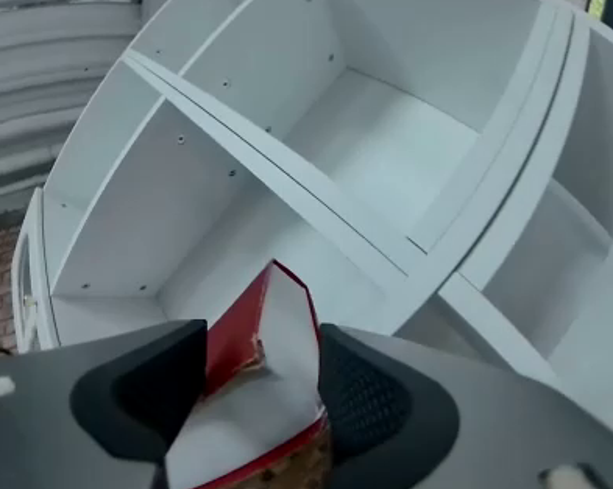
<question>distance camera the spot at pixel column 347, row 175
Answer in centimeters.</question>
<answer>About 39.1 cm.</answer>
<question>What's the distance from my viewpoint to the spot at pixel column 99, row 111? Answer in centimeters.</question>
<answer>About 35.4 cm.</answer>
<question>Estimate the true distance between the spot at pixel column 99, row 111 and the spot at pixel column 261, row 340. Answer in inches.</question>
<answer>About 24.3 in.</answer>
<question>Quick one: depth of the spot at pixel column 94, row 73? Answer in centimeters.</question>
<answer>About 79.6 cm.</answer>
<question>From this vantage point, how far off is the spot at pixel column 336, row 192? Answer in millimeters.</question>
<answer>About 144 mm.</answer>
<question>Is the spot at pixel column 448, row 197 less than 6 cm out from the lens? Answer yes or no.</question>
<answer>No.</answer>
